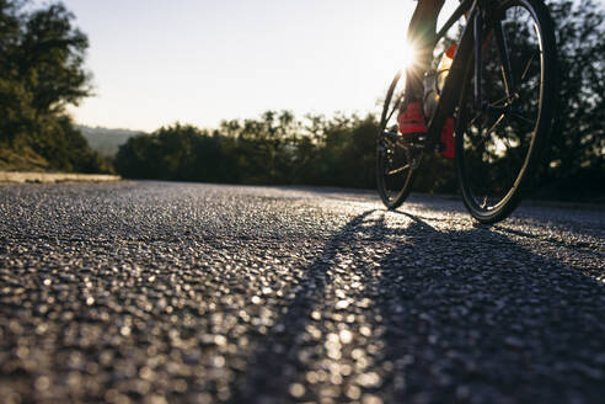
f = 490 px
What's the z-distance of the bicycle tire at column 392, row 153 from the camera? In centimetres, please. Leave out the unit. 226.7
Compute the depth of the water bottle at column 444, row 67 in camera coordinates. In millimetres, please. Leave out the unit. 1780
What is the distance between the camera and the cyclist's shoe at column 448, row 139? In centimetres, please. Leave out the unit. 186.7
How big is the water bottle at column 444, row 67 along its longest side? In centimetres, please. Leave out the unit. 18.5
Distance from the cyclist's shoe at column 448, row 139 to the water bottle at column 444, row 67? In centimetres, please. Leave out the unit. 26.9
